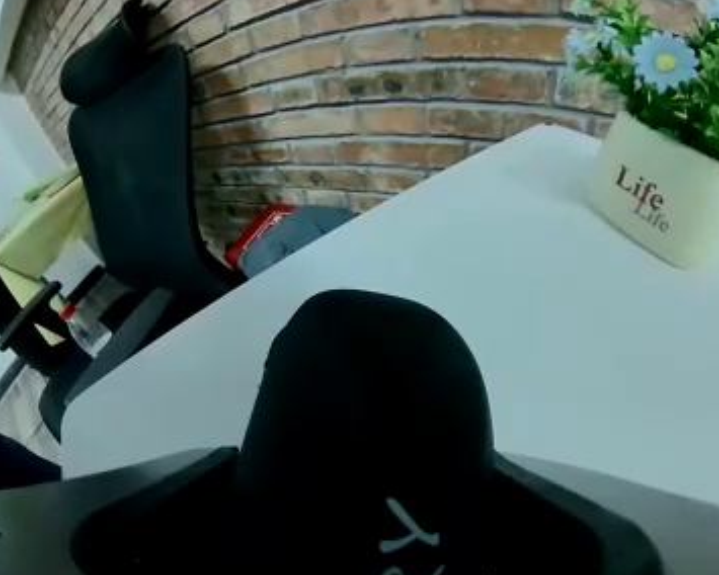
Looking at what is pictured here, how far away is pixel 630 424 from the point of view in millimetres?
111

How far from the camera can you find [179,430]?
0.154m

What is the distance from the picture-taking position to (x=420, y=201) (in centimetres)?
26.2

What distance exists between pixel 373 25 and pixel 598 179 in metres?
0.385

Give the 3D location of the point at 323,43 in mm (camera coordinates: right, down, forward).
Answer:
(-57, -398, 427)

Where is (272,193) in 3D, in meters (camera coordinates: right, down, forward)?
(-0.222, -0.243, 0.756)

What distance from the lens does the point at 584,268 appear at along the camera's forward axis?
178 millimetres

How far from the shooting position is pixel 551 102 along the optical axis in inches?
13.61

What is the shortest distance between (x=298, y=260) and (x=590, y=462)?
0.734 ft

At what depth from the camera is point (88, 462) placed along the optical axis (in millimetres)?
145

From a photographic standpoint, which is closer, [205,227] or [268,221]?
[268,221]

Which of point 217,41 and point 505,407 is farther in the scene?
point 217,41

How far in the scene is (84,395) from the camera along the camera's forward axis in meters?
0.184

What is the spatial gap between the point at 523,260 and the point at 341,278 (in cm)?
12.6

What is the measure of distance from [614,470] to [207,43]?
0.822 meters

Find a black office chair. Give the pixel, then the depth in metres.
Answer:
(140, 173), 0.587 metres

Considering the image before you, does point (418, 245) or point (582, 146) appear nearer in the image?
point (418, 245)

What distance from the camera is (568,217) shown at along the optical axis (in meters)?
0.213
